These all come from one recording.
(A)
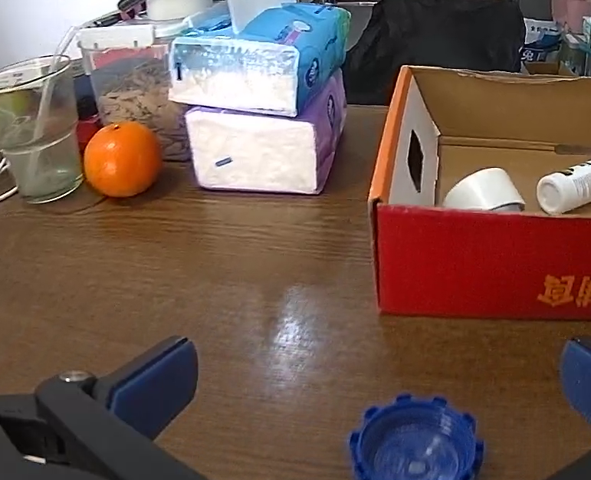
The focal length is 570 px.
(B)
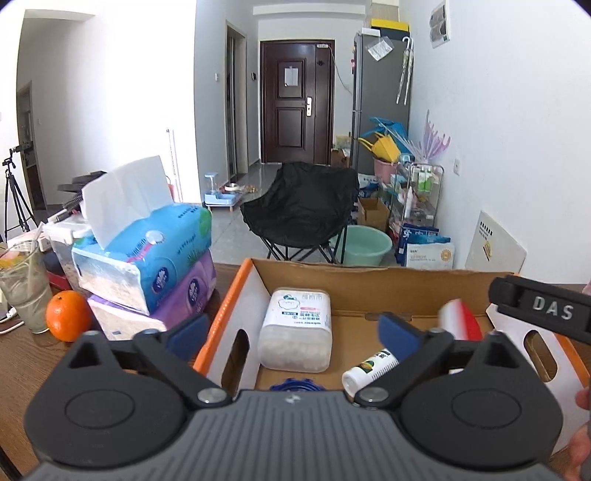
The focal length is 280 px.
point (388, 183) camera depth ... 224.1 cm
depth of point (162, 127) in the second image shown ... 224.3 cm
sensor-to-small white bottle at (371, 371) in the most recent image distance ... 21.1 cm
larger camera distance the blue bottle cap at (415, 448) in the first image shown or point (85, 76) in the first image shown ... point (85, 76) in the first image shown
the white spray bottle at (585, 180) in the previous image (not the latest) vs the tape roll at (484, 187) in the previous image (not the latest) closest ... the tape roll
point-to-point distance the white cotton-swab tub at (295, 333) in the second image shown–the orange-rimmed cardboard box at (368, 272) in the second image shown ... 10.3 cm
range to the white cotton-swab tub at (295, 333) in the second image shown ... 23.8 cm
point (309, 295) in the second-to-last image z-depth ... 33.5 cm
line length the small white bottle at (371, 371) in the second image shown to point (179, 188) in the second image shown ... 270.1 cm
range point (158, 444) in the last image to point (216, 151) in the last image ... 313.3 cm
